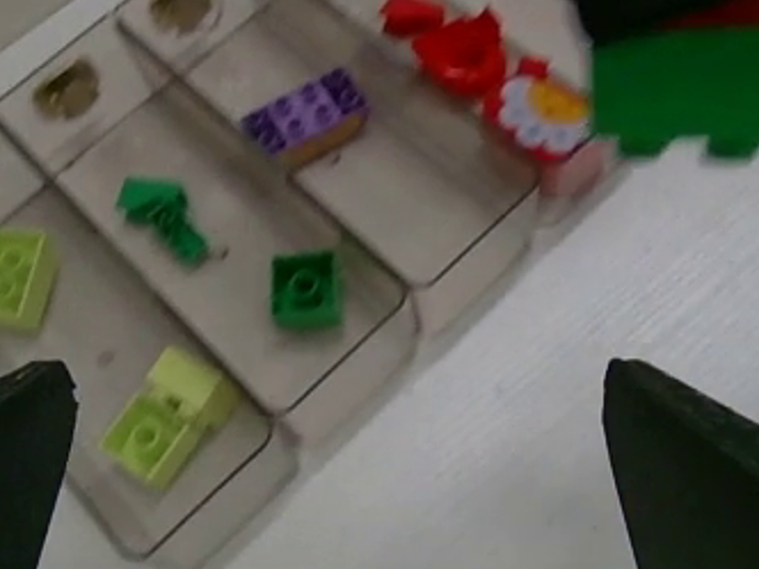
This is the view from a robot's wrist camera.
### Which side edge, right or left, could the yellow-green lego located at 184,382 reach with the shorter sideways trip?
Left.

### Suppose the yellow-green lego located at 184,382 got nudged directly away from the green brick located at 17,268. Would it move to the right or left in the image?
Right.

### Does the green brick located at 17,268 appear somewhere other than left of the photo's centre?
No.

